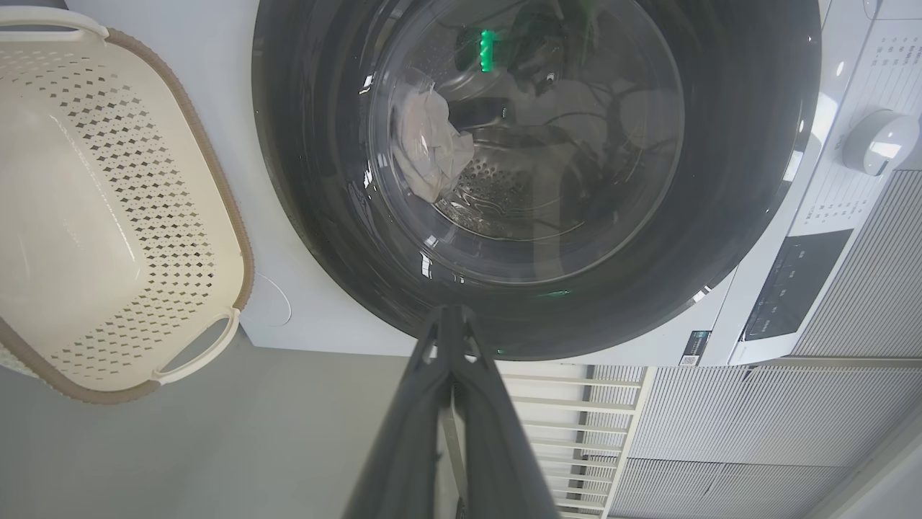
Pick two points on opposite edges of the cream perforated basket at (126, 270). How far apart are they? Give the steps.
True size ≈ 29.4 cm
Opposite edges: (126, 35), (126, 400)
Size in pixels = 400 - 35 = 365 px
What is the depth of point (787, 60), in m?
0.228
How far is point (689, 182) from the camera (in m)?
0.294
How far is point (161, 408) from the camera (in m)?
0.412
